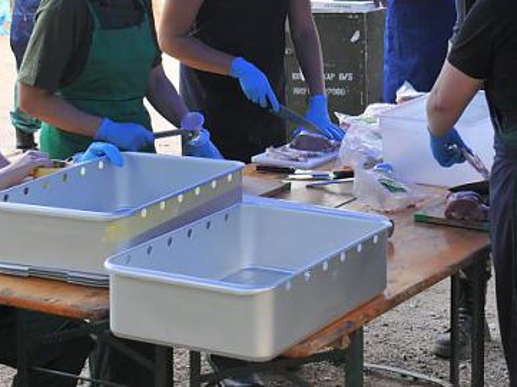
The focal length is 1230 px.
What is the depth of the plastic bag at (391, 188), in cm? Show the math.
Opposite edges: (357, 166), (408, 207)
Physical size ≈ 18.0 cm
Size in the image = √((408 − 357)² + (207 − 166)²) = 65 px
Distance = focal length × physical size ÷ size in the image = 1230 × 18.0 ÷ 65 = 340.6 cm
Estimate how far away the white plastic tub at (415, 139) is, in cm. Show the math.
Opposite edges: (382, 139), (493, 139)
Physical size ≈ 31.5 cm
Size in the image = 493 − 382 = 111 px
Distance = focal length × physical size ÷ size in the image = 1230 × 31.5 ÷ 111 = 349.1 cm
